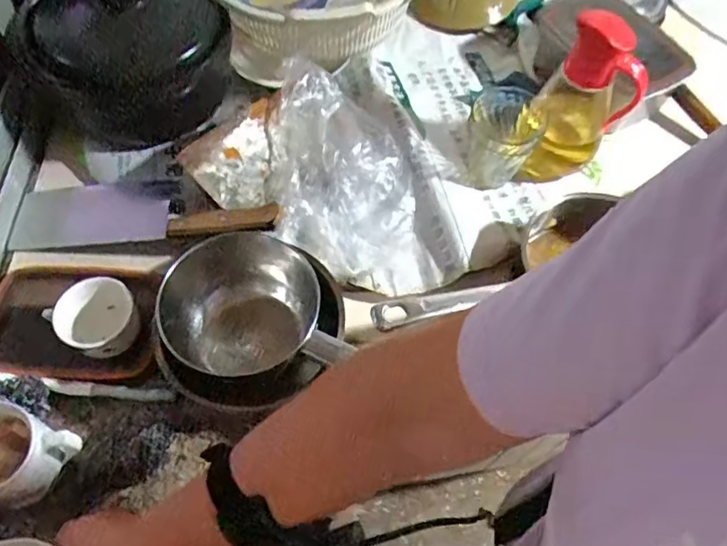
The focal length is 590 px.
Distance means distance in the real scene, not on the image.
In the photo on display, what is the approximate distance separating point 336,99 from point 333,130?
0.180 ft

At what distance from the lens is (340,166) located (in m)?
0.650

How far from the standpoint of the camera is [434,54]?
32.39 inches

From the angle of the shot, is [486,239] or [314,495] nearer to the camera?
[314,495]

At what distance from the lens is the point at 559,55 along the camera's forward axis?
83.9 centimetres

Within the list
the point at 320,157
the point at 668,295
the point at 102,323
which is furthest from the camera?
the point at 320,157

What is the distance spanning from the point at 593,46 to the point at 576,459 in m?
0.432

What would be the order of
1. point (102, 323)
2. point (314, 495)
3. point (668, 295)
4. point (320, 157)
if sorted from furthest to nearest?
point (320, 157) > point (102, 323) > point (314, 495) > point (668, 295)

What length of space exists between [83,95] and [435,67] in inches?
17.67

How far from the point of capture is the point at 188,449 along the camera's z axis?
0.545 m

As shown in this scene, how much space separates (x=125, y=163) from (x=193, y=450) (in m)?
0.350

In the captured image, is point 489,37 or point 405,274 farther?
point 489,37

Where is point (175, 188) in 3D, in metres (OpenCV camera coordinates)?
(-0.214, -0.096, 0.672)

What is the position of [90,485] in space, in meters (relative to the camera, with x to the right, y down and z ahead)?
(-0.240, 0.187, 0.520)

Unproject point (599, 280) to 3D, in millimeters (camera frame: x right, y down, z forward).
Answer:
(87, 3, 218)

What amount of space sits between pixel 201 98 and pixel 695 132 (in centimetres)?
67.9

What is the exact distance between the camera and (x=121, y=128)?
68.9 cm

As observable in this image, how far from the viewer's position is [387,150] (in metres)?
0.668

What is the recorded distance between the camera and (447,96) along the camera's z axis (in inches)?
31.28

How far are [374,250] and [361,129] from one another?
0.153 m

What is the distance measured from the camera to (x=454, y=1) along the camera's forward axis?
2.573 feet

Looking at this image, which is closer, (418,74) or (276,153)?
(276,153)

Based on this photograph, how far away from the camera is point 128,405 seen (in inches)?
22.20
